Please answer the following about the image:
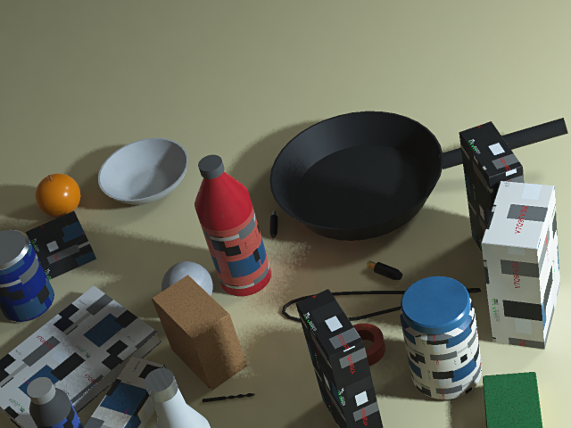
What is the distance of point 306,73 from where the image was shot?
191.9 cm

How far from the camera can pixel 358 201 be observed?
1678mm

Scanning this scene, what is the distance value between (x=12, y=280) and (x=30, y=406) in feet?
0.726

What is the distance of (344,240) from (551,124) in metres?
0.314

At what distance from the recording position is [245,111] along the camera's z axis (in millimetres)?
1879

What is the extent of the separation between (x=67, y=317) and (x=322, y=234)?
0.355 metres

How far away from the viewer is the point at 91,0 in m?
2.201

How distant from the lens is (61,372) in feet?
5.037

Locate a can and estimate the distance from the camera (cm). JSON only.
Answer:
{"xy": [22, 279], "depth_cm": 159.0}

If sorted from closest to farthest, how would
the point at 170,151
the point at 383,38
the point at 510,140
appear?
the point at 510,140, the point at 170,151, the point at 383,38

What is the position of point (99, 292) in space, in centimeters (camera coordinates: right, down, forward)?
(-24.8, 10.4, 162.6)

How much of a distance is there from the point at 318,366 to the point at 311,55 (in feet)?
2.357

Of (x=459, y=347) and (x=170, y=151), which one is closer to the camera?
(x=459, y=347)

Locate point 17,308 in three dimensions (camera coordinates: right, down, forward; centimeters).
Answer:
(-35.5, 12.5, 161.7)

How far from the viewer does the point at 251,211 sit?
1.528 meters

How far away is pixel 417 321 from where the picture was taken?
1336mm

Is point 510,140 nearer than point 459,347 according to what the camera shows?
No

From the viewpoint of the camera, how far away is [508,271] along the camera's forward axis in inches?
53.72
